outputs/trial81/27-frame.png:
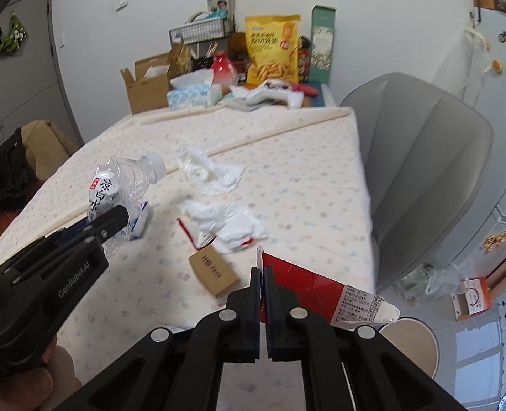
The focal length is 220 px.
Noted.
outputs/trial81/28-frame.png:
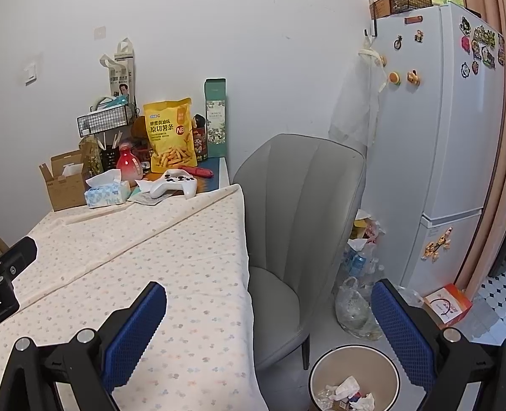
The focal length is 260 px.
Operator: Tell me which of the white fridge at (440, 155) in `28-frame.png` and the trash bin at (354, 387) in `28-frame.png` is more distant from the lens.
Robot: the white fridge
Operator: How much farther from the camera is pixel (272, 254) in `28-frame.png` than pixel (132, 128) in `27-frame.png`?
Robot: 14.8 in
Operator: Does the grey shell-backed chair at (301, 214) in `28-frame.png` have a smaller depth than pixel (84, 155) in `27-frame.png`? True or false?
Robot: false
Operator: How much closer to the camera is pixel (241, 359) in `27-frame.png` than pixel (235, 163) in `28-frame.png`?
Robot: 47.0 in
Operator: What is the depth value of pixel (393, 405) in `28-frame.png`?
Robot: 16.5 in
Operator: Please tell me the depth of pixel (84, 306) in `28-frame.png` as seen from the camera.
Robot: 14.9 in
